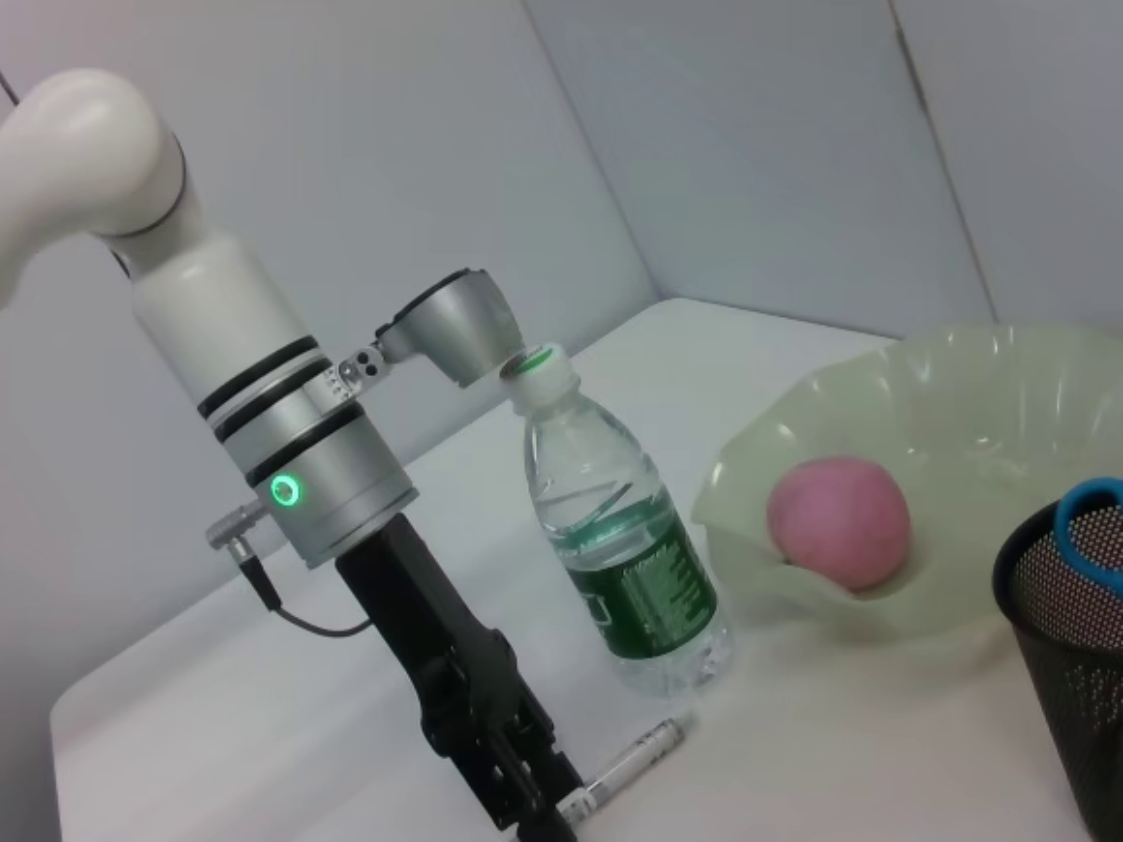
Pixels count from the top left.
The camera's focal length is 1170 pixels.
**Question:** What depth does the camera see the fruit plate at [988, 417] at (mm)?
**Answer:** Approximately 603 mm.

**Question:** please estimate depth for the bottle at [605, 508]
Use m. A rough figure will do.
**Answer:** Its depth is about 0.52 m.

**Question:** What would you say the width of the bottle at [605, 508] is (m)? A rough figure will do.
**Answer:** Probably around 0.06 m.

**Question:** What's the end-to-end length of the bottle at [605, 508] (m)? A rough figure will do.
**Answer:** About 0.18 m, I think.

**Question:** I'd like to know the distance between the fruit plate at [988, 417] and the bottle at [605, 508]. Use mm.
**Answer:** 221 mm or so.

